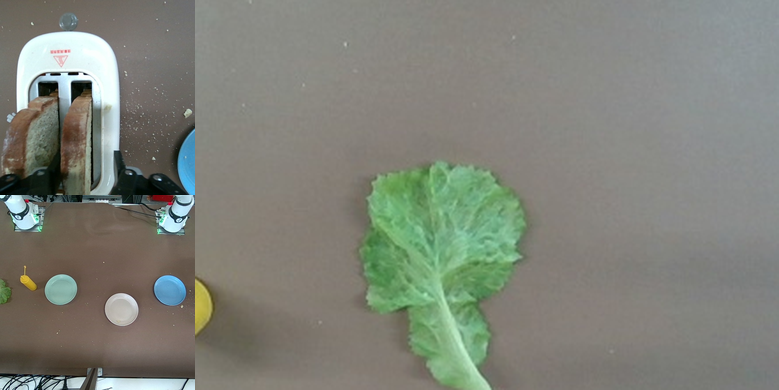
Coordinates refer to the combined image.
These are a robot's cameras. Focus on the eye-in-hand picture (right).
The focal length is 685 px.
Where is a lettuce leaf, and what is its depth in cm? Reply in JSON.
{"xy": [442, 263], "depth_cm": 47.7}
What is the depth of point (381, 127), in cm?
47.8
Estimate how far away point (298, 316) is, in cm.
51.4
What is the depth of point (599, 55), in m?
0.462
